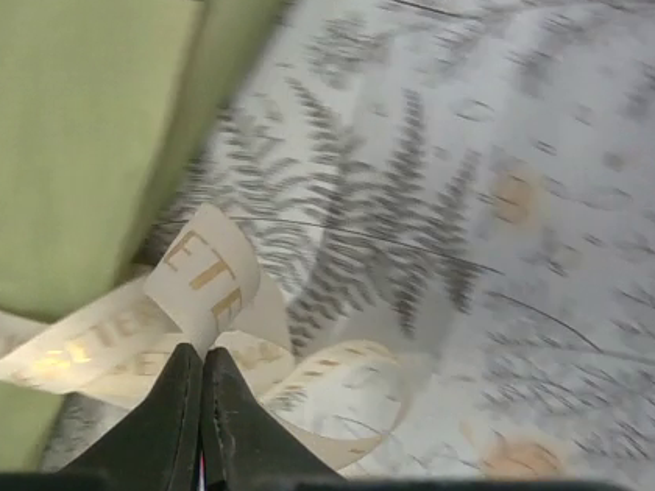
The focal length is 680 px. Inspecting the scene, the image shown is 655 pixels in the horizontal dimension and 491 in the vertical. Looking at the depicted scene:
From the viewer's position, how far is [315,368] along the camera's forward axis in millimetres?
237

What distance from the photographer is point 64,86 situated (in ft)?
0.74

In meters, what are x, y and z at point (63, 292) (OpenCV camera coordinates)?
(-0.098, 0.017, 0.238)

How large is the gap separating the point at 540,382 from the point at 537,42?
9.9 centimetres

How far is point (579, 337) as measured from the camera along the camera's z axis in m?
0.20

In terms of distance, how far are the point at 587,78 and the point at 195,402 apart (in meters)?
0.15

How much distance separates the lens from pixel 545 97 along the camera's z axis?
0.21 m

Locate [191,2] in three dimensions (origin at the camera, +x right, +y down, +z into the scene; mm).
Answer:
(-42, -73, 203)

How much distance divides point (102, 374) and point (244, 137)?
3.92 inches

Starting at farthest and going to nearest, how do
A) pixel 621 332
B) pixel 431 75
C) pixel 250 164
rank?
pixel 250 164 > pixel 431 75 > pixel 621 332

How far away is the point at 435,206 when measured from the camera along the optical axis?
8.72 inches

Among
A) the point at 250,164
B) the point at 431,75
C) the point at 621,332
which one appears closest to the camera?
the point at 621,332

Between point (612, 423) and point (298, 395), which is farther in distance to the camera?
point (298, 395)

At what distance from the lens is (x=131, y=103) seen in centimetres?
21.5

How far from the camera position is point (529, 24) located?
0.21 meters

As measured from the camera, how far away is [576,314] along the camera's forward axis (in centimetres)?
20.5

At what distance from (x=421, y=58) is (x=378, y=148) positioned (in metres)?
0.03

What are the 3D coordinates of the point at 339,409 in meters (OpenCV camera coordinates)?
(0.003, 0.056, 0.233)

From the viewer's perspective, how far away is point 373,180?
23.0 cm

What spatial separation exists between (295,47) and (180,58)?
5.0 cm

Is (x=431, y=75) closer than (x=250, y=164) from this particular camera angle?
Yes

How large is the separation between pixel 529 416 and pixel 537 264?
0.04m

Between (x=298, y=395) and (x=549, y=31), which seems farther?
(x=298, y=395)
